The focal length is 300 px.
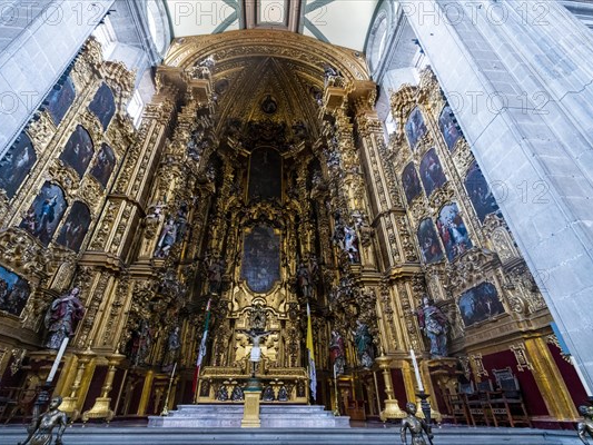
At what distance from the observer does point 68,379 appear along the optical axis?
6.81 metres

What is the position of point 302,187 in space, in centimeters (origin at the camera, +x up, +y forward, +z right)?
(209, 1772, 29)

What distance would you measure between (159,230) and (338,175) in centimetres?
762

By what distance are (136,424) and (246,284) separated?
8.26m

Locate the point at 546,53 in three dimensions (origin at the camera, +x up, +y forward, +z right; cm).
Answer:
(270, 493, 400)

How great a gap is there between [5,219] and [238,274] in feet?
32.9

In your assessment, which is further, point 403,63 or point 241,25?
point 241,25

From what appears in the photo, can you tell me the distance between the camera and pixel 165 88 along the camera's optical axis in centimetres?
1318

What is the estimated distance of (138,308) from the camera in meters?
8.54

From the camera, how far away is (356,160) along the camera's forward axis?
12848 mm

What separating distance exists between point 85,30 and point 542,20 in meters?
8.86

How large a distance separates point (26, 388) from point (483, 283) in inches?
404

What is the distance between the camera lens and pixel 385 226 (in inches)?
418

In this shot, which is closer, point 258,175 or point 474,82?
point 474,82

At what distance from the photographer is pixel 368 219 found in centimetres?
1152

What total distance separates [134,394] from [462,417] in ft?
28.8

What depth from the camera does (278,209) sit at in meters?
17.4

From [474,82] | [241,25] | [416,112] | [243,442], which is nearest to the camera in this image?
[243,442]

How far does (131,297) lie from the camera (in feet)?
27.9

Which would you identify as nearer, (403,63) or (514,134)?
(514,134)

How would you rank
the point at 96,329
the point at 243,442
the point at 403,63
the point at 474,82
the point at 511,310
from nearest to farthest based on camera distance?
the point at 243,442, the point at 474,82, the point at 511,310, the point at 96,329, the point at 403,63

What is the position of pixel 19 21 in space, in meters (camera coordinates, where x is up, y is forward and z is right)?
(3.50, 4.95, -4.84)

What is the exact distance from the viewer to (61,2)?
565 centimetres
